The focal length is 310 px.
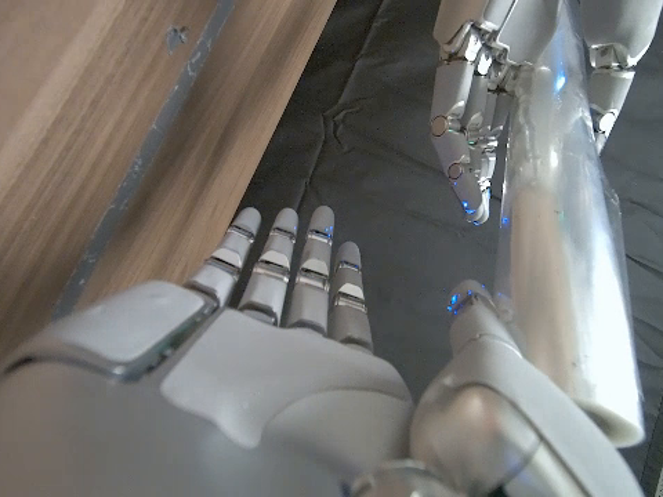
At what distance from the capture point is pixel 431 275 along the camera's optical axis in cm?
53.0

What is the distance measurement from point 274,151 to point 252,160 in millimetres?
87

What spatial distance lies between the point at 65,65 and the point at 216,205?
250mm

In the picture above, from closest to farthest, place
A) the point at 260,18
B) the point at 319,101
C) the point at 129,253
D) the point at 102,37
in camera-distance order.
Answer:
the point at 102,37 → the point at 129,253 → the point at 260,18 → the point at 319,101

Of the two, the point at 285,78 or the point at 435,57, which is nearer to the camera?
the point at 285,78

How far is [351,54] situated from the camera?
0.587 meters

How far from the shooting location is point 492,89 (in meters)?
0.225

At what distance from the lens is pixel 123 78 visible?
18.3cm

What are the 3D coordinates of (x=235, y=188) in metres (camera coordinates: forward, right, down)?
(0.442, -0.137, -0.079)

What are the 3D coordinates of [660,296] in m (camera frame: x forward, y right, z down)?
(0.575, 0.622, 0.084)

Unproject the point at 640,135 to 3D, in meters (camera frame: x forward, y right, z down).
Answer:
(0.609, 0.608, -0.204)

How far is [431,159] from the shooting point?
1.846ft

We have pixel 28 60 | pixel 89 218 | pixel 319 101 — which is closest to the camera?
pixel 28 60

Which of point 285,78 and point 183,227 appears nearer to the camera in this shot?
point 183,227

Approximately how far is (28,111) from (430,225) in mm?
509

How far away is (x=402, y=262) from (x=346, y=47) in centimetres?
38.8

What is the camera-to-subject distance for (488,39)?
0.201 m

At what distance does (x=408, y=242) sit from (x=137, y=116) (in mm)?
426

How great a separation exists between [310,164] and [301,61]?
0.494 feet

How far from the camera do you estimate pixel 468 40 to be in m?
0.195

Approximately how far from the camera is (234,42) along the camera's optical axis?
285 millimetres

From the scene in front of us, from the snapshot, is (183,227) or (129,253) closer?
(129,253)

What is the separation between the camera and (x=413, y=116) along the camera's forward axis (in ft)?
1.886
